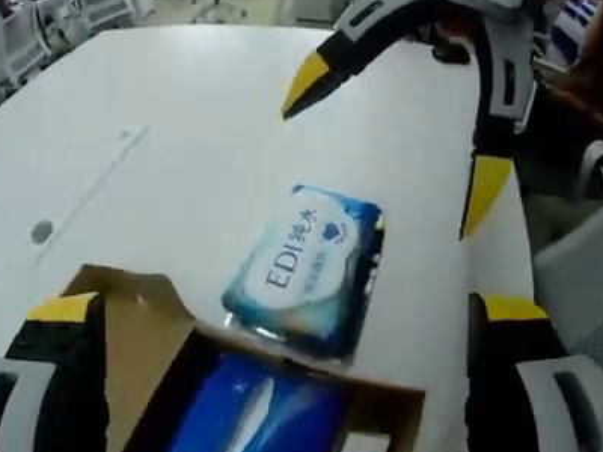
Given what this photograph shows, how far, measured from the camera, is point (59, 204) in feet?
1.179

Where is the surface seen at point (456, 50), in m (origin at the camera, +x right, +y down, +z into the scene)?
(0.357, -0.371, 0.575)

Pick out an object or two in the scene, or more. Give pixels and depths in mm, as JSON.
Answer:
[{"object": "box", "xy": [238, 415], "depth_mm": 186}, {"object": "wipe pack", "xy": [306, 271], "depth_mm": 243}]

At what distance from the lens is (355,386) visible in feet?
0.603

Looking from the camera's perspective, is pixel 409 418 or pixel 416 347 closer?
pixel 409 418

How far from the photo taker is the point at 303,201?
0.279 m

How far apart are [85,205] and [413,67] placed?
62.6cm

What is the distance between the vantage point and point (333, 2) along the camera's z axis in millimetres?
1991

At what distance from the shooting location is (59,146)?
0.434 m

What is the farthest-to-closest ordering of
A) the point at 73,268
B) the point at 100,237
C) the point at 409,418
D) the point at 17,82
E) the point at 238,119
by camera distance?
the point at 17,82 > the point at 238,119 > the point at 100,237 > the point at 73,268 > the point at 409,418

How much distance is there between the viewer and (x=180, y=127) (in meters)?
0.452

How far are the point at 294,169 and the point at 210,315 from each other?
0.206 metres

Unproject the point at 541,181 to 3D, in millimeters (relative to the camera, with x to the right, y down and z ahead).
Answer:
(682, -84, 713)

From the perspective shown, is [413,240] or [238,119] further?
[238,119]

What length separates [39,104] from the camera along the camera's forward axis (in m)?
0.528

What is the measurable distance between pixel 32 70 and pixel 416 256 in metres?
2.875

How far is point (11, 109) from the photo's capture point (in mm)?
533

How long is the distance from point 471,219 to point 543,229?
128.8cm
